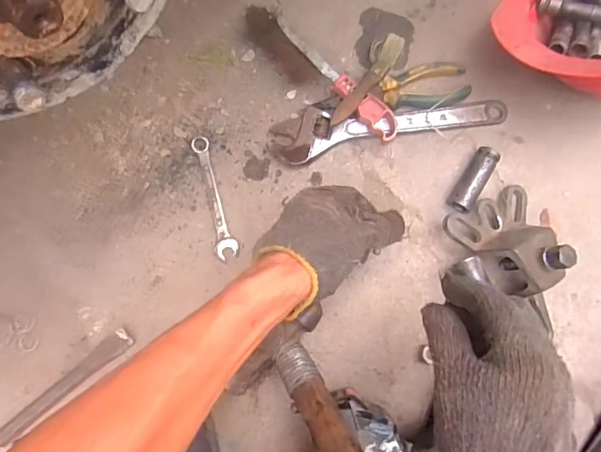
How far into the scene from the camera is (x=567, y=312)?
552mm

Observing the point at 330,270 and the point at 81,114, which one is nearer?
the point at 330,270

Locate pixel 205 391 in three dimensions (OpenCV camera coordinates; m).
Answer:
(-0.063, 0.110, 0.331)

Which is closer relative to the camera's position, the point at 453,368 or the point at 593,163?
the point at 453,368

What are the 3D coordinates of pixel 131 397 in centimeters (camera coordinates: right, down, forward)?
(-9.8, 9.9, 28.9)

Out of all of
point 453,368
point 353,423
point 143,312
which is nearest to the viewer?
point 453,368

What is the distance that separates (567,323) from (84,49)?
1.822ft

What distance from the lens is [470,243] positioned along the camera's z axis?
52.1 centimetres

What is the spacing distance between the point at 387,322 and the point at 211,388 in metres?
0.266

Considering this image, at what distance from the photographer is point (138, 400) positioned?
29.2cm

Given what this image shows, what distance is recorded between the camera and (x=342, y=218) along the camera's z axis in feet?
1.326

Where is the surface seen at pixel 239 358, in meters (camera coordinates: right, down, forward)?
(-0.043, 0.094, 0.353)

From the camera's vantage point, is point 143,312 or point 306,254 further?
point 143,312

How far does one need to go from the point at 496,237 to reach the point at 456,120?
0.484ft

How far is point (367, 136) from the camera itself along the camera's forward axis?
568 mm

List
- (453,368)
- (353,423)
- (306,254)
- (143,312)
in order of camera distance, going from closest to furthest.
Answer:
1. (453,368)
2. (306,254)
3. (353,423)
4. (143,312)

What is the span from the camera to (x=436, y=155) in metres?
0.565

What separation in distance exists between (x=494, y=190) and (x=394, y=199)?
12.0cm

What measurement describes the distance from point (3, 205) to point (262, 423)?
1.236 feet

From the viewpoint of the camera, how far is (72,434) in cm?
26.9

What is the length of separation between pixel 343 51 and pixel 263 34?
10.2 cm

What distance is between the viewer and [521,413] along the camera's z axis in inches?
11.12

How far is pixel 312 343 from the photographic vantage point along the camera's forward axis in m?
0.542
